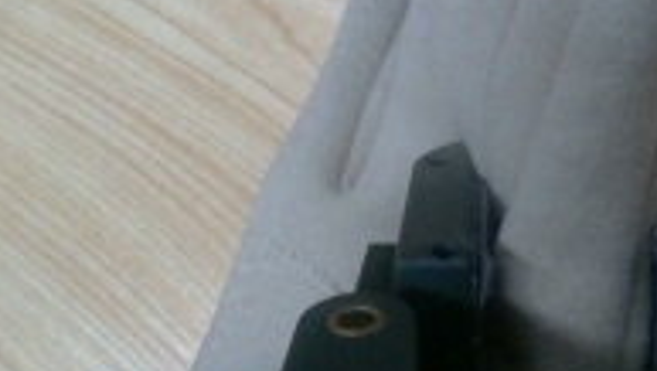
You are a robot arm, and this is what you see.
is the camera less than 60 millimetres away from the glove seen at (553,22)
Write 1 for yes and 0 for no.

0

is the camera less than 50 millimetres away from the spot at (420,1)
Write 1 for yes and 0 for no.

0

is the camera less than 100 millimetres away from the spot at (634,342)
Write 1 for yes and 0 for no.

1

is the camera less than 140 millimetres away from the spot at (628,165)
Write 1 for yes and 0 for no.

1

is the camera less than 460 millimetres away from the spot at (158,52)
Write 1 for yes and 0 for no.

1

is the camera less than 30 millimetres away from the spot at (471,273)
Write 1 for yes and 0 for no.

0

